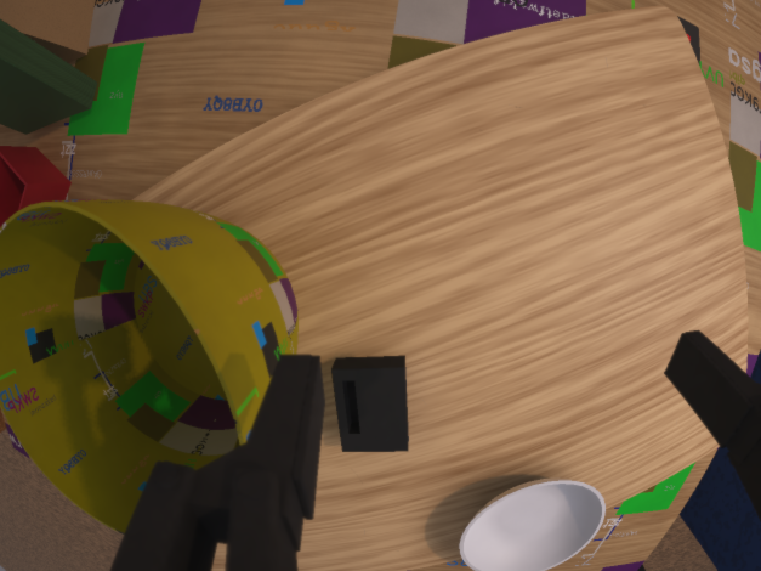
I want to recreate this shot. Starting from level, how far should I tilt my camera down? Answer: 76°
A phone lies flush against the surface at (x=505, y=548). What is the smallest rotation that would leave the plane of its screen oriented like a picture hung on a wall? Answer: 54°
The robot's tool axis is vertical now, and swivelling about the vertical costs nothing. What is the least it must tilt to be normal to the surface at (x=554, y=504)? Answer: 0°
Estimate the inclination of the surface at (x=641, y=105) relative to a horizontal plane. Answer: 0°
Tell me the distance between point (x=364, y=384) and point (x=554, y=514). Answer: 20.2 centimetres
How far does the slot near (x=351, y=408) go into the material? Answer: 1.3 centimetres
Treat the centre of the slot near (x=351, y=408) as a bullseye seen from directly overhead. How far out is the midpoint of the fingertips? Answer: 10.3 centimetres
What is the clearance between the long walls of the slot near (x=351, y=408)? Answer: 0.7 centimetres
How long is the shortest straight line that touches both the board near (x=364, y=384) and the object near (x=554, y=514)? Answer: 7.1 centimetres
